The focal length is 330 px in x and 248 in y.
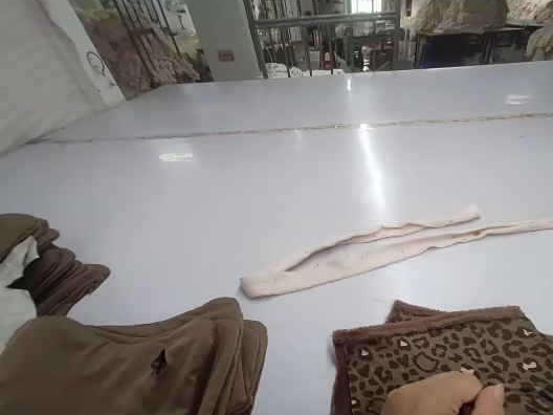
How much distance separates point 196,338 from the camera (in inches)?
11.72

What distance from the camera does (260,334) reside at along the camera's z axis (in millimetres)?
342

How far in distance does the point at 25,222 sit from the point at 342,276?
1.284 feet

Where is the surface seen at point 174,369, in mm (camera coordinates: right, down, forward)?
(-87, 187, 281)

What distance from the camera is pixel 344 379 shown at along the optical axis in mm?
282

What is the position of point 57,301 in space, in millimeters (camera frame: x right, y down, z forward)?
(-276, 166, 462)

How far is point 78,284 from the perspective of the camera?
485 mm

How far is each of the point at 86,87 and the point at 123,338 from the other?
5.511ft

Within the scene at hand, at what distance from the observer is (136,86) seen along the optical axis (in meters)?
4.212

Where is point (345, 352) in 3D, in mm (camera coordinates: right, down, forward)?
(68, 191, 296)

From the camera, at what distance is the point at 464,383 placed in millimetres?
176

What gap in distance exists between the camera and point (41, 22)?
4.559 ft

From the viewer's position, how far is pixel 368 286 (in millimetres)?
1691

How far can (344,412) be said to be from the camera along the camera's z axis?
0.812 ft
